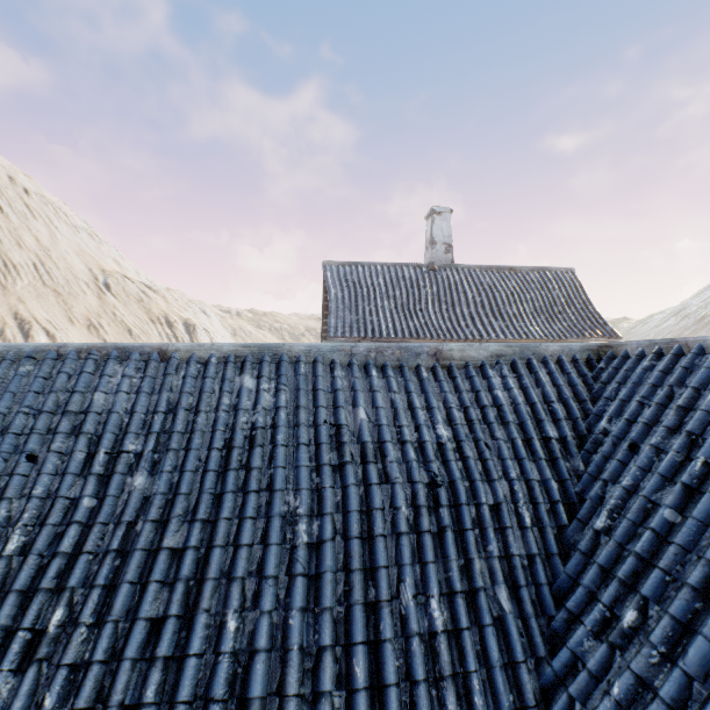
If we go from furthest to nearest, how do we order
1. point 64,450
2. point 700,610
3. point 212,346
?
point 212,346, point 64,450, point 700,610

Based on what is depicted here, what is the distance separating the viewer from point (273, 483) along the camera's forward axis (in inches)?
122

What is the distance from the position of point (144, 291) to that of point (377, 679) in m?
80.6

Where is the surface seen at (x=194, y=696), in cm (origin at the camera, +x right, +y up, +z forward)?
(-99, -211, 225)

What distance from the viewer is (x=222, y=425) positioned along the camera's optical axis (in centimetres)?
338

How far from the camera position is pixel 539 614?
9.09 ft

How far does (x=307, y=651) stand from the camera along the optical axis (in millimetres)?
2480

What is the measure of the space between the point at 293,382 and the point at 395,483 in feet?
4.63

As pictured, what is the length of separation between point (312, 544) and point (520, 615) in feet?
5.37

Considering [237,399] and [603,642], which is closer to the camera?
[603,642]

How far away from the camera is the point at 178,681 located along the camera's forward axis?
2282mm

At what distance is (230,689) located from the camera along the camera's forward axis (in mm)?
2298

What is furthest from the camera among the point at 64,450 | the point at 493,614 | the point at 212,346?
the point at 212,346

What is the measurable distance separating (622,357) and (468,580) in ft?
9.46

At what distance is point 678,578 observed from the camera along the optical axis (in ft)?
7.59

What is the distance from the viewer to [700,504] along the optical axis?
244 cm

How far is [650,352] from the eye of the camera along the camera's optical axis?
3756 millimetres

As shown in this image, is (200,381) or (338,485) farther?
(200,381)

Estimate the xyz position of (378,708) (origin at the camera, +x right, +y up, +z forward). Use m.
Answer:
(0.14, -2.22, 2.30)

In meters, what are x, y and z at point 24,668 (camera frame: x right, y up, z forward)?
(-2.05, -1.95, 2.27)

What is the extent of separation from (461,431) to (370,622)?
1.76 m

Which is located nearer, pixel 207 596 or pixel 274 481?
pixel 207 596

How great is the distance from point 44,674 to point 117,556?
69 cm
